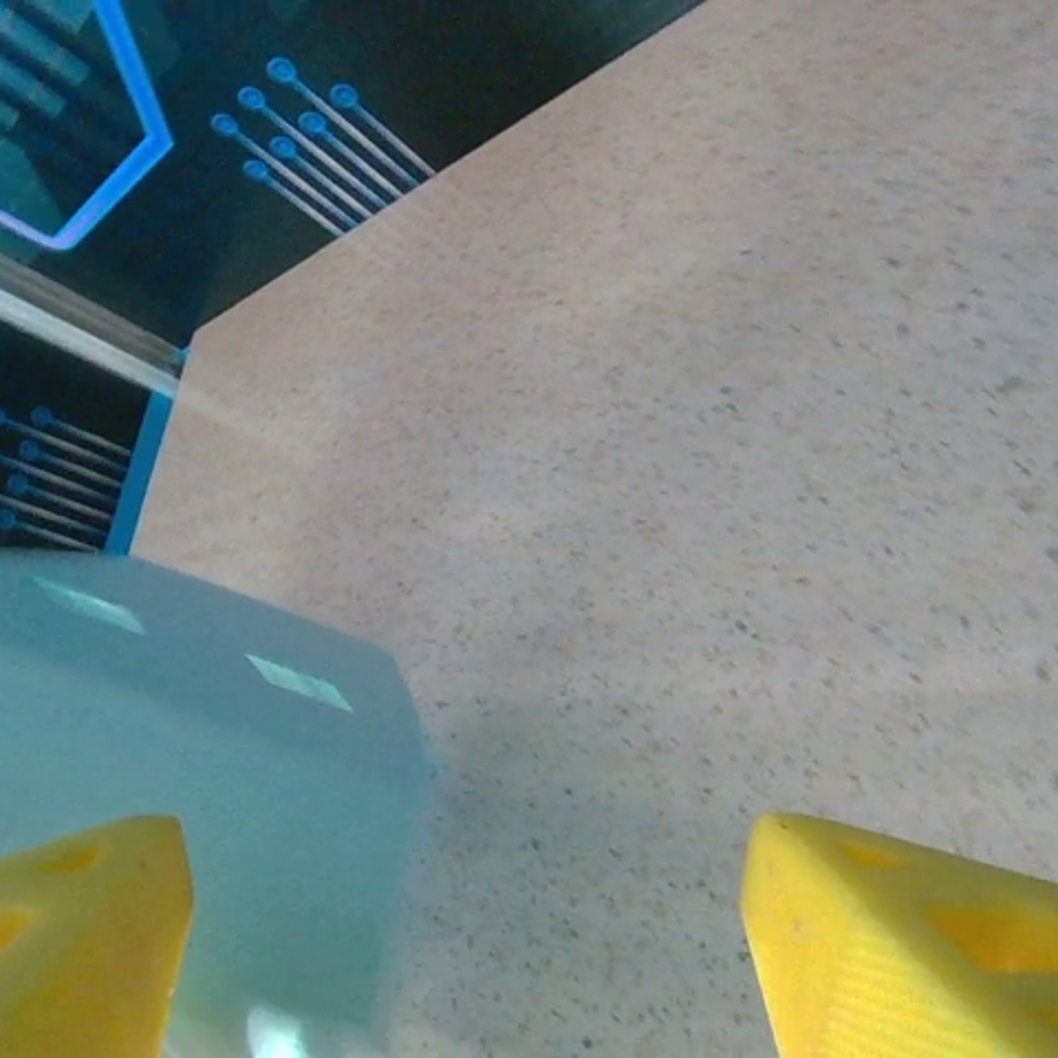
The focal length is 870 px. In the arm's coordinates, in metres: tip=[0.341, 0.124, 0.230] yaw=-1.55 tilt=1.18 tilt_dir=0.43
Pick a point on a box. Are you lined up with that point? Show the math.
Box: at (95, 750)
Where the gripper would land if it went straight down: (1041, 974)
Offset right in the image ≈ -0.056 m
Offset up in the image ≈ 0.020 m
Image right, in the arm's axes = (cos(yaw), sin(yaw)) = (cos(-1.55), sin(-1.55)) = (0.021, -1.000)
Image up, in the arm's axes = (-sin(yaw), cos(yaw)) = (1.000, 0.021)
Move = offset right × image right + offset up × image up = -0.056 × (0.021, -1.000) + 0.020 × (1.000, 0.021) = (0.019, 0.056) m
New position = tip + move = (0.341, 0.124) + (0.019, 0.056) = (0.360, 0.180) m
Length of the move = √(0.019² + 0.056²) = 0.059 m
Lined up (within 0.02 m)? 0.059 ≥ 0.02, so no
